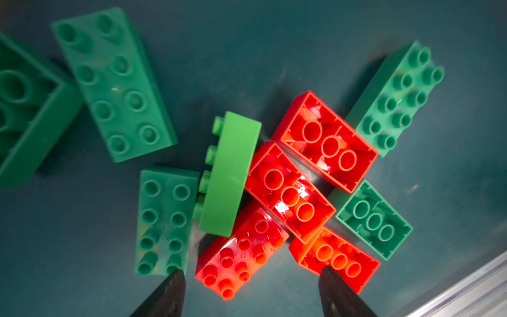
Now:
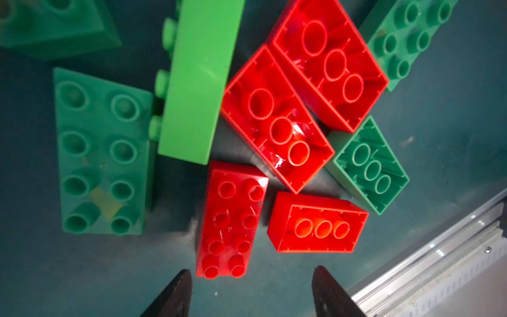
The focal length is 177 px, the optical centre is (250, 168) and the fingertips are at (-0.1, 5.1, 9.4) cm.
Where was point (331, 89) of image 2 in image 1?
[329, 162]
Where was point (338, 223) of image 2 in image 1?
[350, 263]
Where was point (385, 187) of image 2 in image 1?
[389, 235]
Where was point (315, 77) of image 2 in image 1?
[314, 157]
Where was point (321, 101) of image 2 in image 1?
[321, 172]
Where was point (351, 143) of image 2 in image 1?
[352, 200]
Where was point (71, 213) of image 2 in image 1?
[142, 261]
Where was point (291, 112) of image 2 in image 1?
[297, 181]
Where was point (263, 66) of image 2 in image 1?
[274, 155]
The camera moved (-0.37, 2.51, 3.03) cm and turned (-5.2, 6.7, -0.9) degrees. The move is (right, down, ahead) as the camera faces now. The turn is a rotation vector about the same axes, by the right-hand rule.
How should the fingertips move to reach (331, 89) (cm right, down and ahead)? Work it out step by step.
Match in image 1: (329, 162)
Lens distortion: small, but non-square pixels can throw off triangulation
Depth ~ 9.6 cm
Right of the camera ~ 4.4 cm
Down from the camera ~ -4.0 cm
From the fingertips = (right, down, depth) - fingertips = (4.4, -4.0, 9.6) - (-0.1, 5.1, 9.4) = (4.5, -9.1, 0.2) cm
Is that point where the fingertips would close? no
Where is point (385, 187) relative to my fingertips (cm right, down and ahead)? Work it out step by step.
Match in image 1: (389, 235)
Lens distortion: small
Corrected for the turn = (389, 235) rotated by (5.2, -6.7, 0.9) degrees = (354, 215)
Disparity in x = 354 - 385 = -31 px
Pixels from centre = 354 - 250 = 104 px
Depth = (focal length * move right - pixels from centre * move ahead) / disparity = (177 * (-0.37) - 104 * 3.03) / (-31) = (-65.49 - 315.12) / (-31) = -380.61 / (-31) = 12.3 cm
Right of the camera = (x - centre x) * depth / focal length = (385 - 250) * 12.3 / 177 = 9.4 cm
Down from the camera = (y - centre y) * depth / focal length = (187 - 168) * 12.3 / 177 = 1.3 cm
From the fingertips = (right, down, depth) - fingertips = (9.4, 1.3, 12.3) - (-0.1, 5.1, 9.4) = (9.5, -3.8, 2.9) cm
Is that point where the fingertips would close? no
